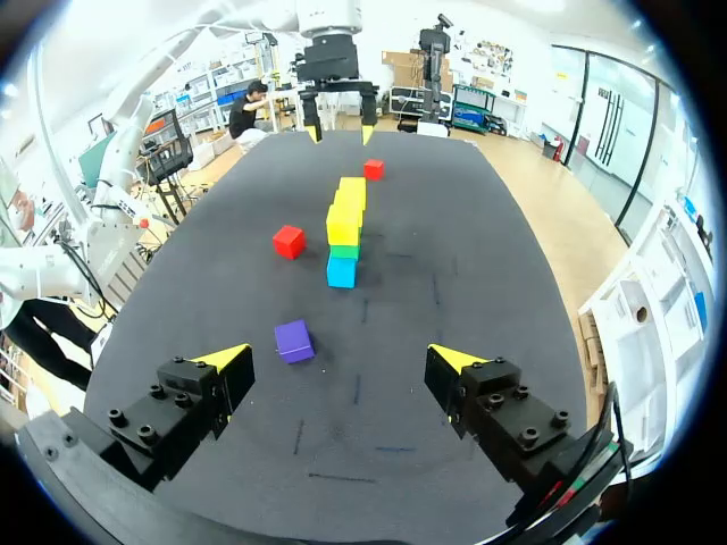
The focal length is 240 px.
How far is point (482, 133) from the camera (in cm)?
302.5
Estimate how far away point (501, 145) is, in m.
2.688
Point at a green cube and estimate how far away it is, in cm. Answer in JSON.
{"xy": [349, 252], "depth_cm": 26.1}
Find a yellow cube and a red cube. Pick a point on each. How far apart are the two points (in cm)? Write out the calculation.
Yellow cube: at (342, 224), depth ≈ 22.7 cm
Red cube: at (289, 243), depth ≈ 29.7 cm
Offset in the image plane ≈ 7.0 cm
Depth offset = 29.7 - 22.7 = 7.0 cm
Total distance = √(offset in the image plane² + depth offset²) = √(7.0² + 7.0²) = 9.9 cm
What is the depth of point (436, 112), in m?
1.971
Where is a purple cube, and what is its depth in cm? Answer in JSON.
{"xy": [291, 335], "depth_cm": 21.2}
